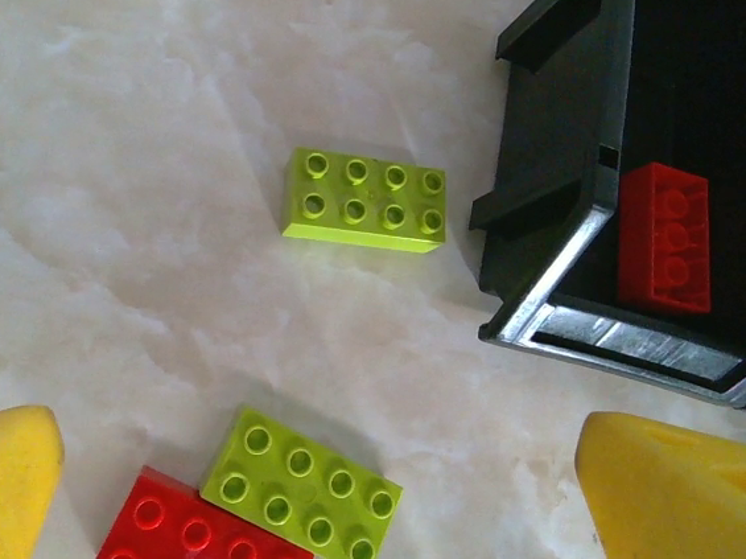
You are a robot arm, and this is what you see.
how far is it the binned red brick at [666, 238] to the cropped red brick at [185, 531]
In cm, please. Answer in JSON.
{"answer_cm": 22.8}
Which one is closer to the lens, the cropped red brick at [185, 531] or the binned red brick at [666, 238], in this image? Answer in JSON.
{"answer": "cropped red brick"}
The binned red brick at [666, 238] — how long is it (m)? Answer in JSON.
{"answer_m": 0.066}
